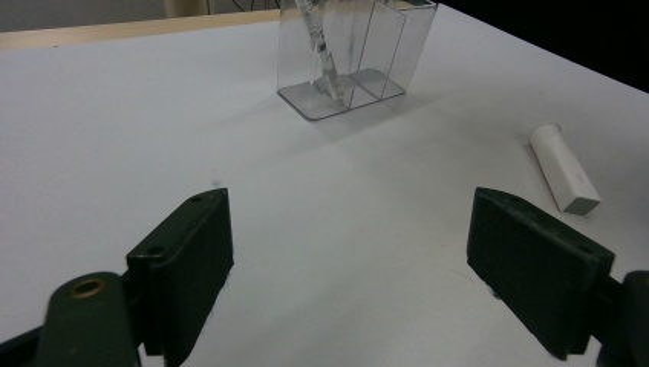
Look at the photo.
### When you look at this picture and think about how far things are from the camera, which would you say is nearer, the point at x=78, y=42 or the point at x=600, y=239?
the point at x=600, y=239

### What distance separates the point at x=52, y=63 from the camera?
29 cm

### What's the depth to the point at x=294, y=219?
21 cm

